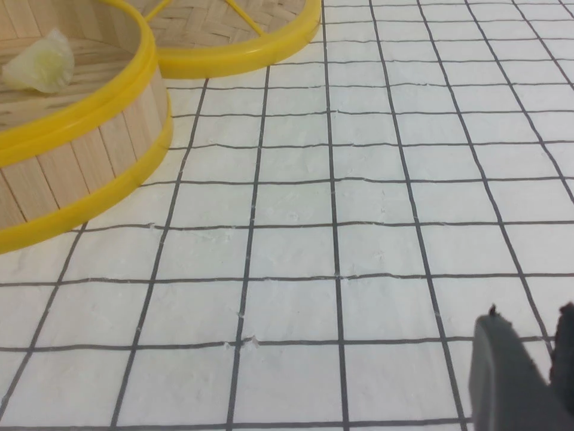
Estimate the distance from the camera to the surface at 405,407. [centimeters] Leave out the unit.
22.4
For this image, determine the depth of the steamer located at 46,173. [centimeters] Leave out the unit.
29.2
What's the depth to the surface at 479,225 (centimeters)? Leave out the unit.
30.0
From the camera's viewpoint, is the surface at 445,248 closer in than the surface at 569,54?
Yes
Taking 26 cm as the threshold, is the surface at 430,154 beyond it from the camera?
Yes
